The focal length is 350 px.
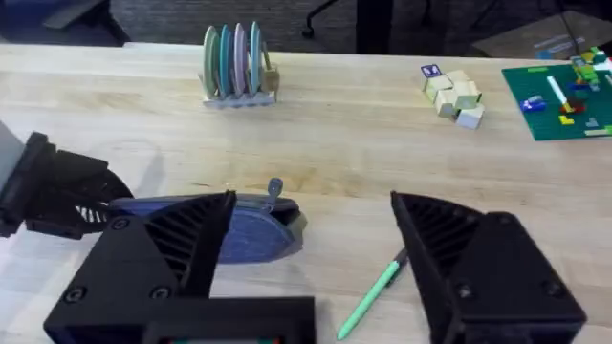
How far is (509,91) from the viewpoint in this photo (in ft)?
1.941

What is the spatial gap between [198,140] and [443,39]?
1.776 m

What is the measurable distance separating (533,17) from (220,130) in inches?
85.27

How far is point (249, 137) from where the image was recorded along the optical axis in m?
0.580

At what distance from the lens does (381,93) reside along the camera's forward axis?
2.008 ft

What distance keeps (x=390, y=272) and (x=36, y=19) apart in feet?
5.279

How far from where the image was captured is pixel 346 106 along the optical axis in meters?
0.601

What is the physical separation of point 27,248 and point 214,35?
0.415 meters

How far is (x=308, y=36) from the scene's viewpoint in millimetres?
2082

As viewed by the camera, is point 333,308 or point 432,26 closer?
point 333,308

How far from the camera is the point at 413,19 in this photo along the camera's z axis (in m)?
2.062

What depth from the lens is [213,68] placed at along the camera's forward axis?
0.552 metres

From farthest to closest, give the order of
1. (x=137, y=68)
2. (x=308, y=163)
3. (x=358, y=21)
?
(x=358, y=21) > (x=137, y=68) > (x=308, y=163)

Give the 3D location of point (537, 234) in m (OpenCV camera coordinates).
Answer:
(0.292, 0.087, 0.449)

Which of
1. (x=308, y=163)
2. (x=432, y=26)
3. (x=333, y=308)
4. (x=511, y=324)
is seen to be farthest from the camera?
(x=432, y=26)

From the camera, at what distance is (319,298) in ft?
1.402

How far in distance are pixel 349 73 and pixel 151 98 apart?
37.0cm

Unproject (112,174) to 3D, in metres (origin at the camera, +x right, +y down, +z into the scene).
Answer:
(-0.239, 0.009, 0.423)

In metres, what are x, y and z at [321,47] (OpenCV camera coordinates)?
(0.067, -0.693, 2.019)

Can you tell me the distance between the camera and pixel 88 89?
2.231 feet

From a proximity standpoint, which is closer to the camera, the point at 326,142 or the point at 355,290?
the point at 355,290

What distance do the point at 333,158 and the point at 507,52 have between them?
1.517m

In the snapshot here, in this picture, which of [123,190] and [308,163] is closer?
[123,190]
